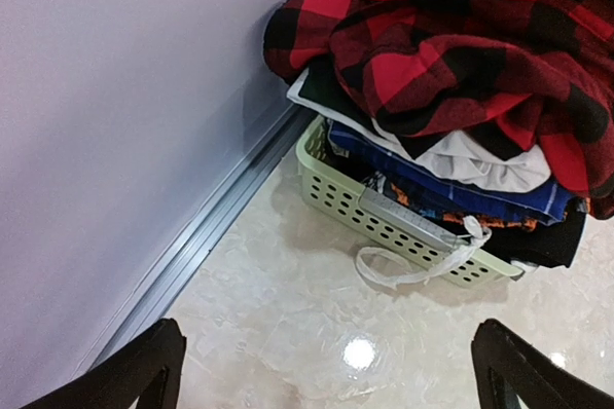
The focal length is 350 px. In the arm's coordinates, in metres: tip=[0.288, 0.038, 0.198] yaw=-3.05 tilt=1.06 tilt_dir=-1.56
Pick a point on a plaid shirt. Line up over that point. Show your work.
Plaid shirt: pixel (542, 69)
Going straight down, the gripper lands at: (294, 367)
Error right in the picture ≈ 0.105 m
Error up in the picture ≈ 0.114 m
Picture right, in the arm's axes = (cos(yaw), sin(yaw)) = (cos(-3.05), sin(-3.05)) = (-0.996, -0.091)
Picture up, in the arm's axes = (-sin(yaw), cos(yaw)) = (0.091, -0.996)
Move = error right × picture right + error up × picture up = 0.105 × (-0.996, -0.091) + 0.114 × (0.091, -0.996) = (-0.094, -0.123) m
Goal = tip + move = (0.288, 0.038) + (-0.094, -0.123) = (0.194, -0.085) m
Distance to move = √((-0.094)² + (-0.123)²) = 0.155 m
Lined up before the move (within 0.02 m)? 0.155 ≥ 0.02, so no
